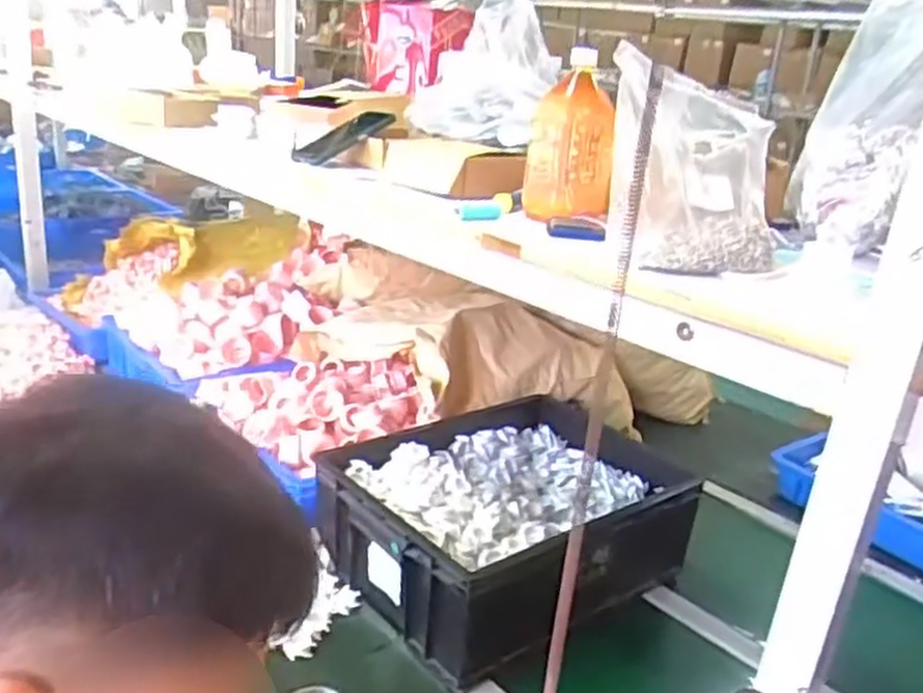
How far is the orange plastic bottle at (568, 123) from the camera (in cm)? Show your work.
Edge pixels: (579, 46), (563, 217)
True size ≈ 20.3 cm
Size in the image = √((579 − 563)² + (217 − 46)²) = 172 px
Focal length ≈ 810 px
Depth = focal length × true size / size in the image = 810 × 20.3 / 172 = 95.6 cm
